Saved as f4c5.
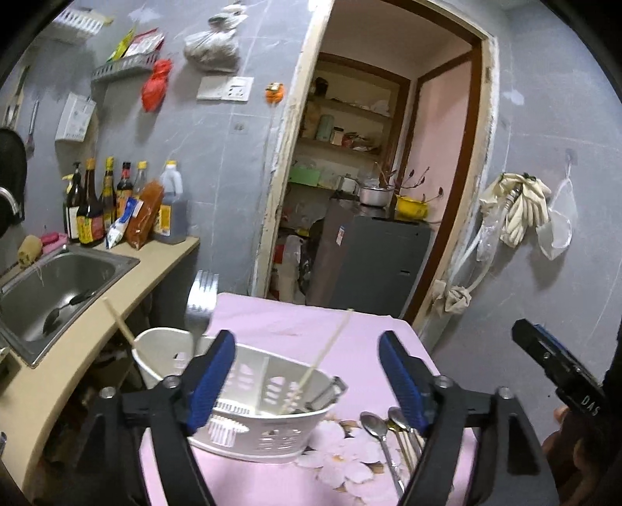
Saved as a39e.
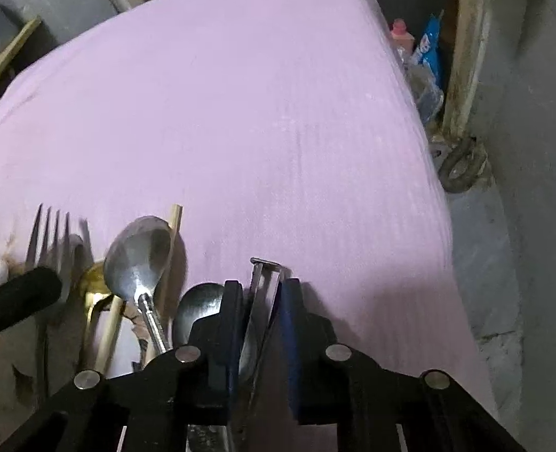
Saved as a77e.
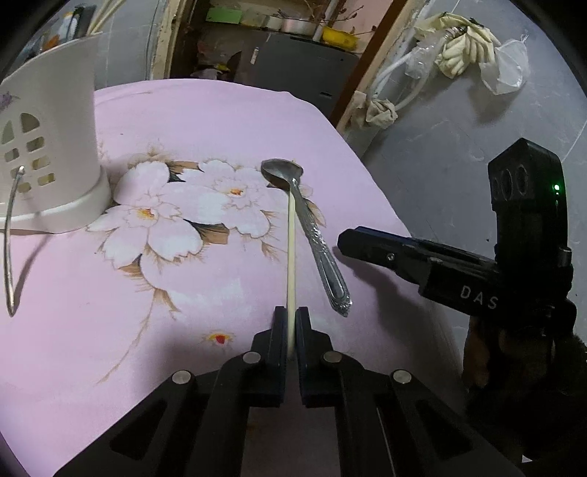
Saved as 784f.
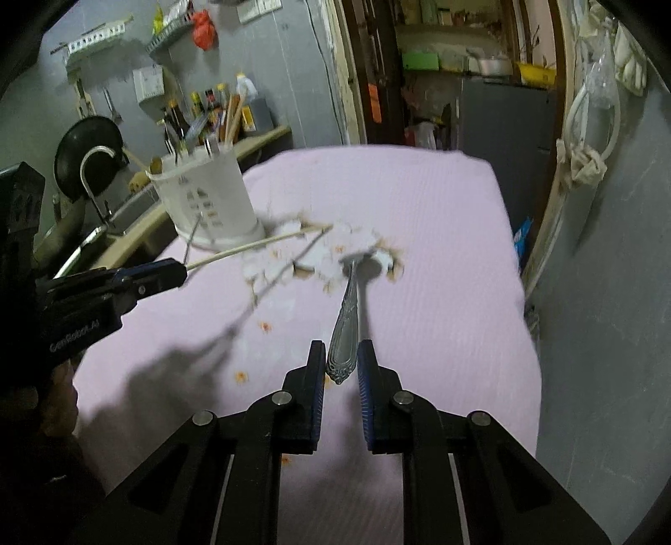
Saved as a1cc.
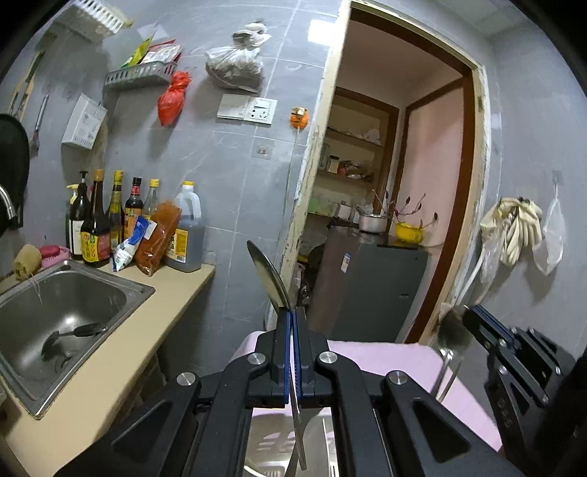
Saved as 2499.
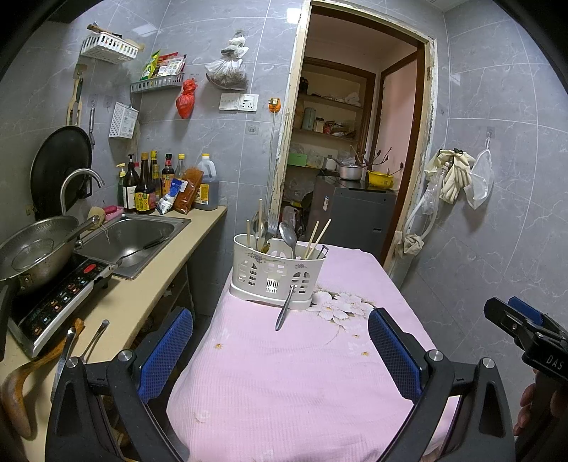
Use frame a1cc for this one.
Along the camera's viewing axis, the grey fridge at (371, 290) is 115.4 centimeters out.
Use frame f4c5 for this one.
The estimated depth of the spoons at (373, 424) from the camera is 28.1 centimeters.
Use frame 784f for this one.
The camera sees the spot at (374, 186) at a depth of 35.9 centimeters.
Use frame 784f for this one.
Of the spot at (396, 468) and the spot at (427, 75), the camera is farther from the spot at (427, 75).
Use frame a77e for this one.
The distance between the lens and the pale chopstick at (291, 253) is 15.4 centimeters.
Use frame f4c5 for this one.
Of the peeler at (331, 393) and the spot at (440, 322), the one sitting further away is the spot at (440, 322).
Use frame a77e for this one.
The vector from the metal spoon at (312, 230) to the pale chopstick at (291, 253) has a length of 3.0 centimeters.
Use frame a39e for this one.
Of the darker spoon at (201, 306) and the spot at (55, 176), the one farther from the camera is the spot at (55, 176).
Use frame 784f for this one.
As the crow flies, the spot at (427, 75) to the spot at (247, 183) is 175.8 centimeters.
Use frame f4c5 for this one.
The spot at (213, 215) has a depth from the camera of 72.0 centimeters.
